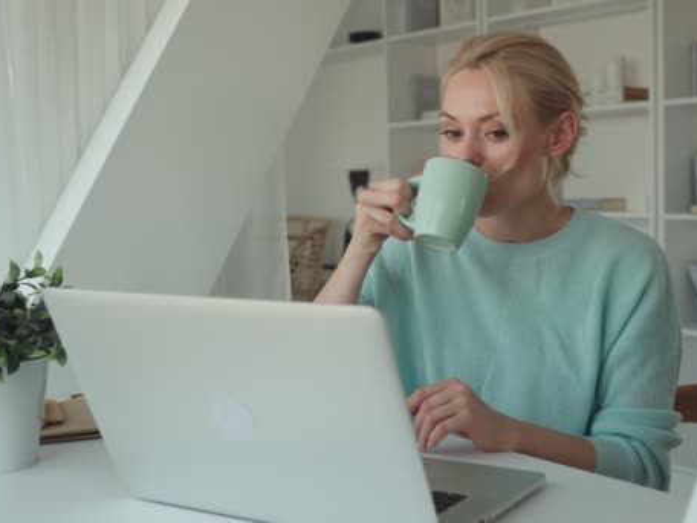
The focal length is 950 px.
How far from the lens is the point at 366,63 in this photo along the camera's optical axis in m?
4.98

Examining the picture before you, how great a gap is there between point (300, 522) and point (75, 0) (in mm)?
1181

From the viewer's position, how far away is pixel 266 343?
74cm

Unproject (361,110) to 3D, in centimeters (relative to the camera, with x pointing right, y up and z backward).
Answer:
(7, 79, -502)

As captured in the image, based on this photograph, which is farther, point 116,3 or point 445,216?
point 116,3

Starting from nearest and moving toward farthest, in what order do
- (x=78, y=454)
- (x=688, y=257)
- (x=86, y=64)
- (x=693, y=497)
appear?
(x=693, y=497) < (x=78, y=454) < (x=86, y=64) < (x=688, y=257)

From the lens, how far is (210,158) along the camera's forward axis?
177 cm

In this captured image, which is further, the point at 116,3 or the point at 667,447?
the point at 116,3

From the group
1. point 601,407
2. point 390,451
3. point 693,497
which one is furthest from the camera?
point 601,407

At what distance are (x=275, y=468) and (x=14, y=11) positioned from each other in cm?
112

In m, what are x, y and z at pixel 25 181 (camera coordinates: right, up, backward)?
(-0.55, 0.14, -1.64)

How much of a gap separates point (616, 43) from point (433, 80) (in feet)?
3.39

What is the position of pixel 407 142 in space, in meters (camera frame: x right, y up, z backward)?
(0.28, 0.56, -4.54)

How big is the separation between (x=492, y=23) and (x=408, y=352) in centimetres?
275

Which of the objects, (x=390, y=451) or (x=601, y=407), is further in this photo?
(x=601, y=407)

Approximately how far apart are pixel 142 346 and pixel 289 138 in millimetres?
4763

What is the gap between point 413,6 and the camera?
4376mm

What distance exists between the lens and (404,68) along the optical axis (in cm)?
450

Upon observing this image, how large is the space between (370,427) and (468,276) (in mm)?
782

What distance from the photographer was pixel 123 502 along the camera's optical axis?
3.08 ft

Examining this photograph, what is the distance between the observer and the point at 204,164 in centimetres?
175

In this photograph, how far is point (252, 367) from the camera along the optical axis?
0.75 metres

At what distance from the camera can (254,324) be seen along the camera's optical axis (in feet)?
2.41
